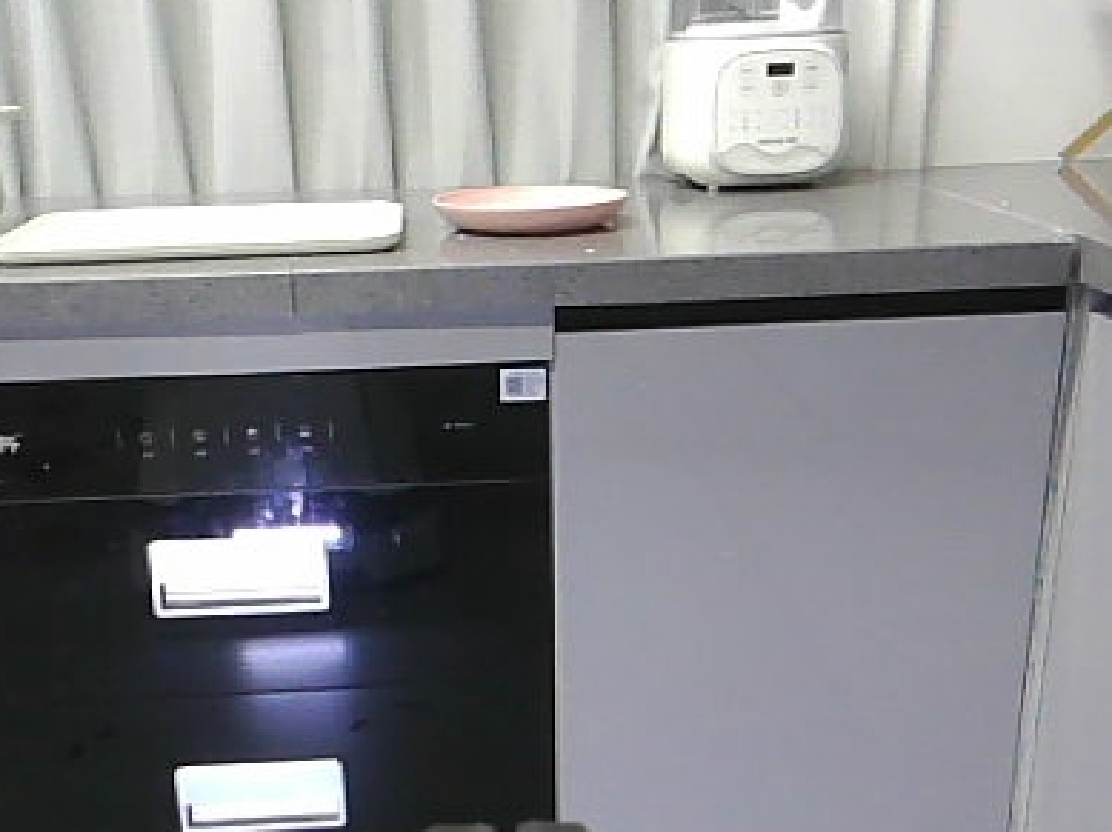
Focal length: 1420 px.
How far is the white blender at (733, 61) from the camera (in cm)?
160.1
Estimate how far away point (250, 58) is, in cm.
174.3
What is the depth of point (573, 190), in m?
1.50
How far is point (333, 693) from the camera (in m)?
1.38
